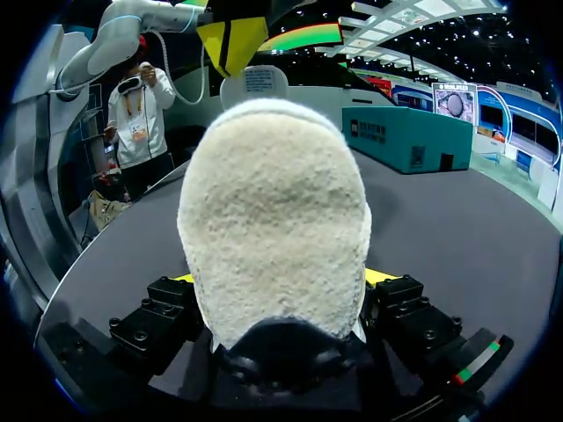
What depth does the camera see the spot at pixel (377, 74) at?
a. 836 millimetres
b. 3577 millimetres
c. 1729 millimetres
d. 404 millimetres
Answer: b
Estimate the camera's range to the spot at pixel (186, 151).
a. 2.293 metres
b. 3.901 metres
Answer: a
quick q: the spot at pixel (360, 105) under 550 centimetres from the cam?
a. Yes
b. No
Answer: a
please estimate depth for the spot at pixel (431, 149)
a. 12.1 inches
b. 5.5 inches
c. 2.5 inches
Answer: a
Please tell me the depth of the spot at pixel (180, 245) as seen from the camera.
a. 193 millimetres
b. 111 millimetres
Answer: a
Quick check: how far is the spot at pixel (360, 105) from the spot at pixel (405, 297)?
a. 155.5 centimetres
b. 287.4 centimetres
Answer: b
